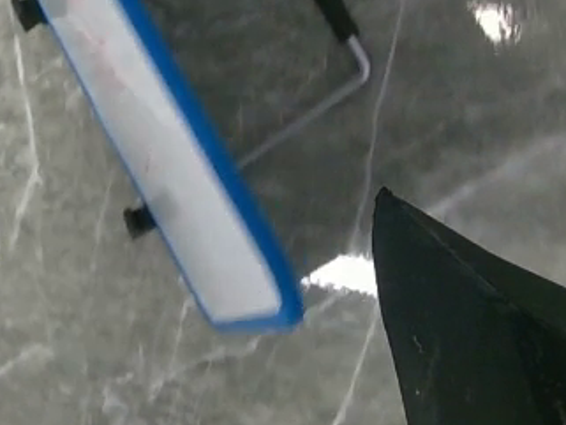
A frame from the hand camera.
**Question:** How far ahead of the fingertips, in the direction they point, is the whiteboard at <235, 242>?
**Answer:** 1.9 centimetres in the pointing direction.

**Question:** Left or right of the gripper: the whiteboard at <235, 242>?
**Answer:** Looks like right.

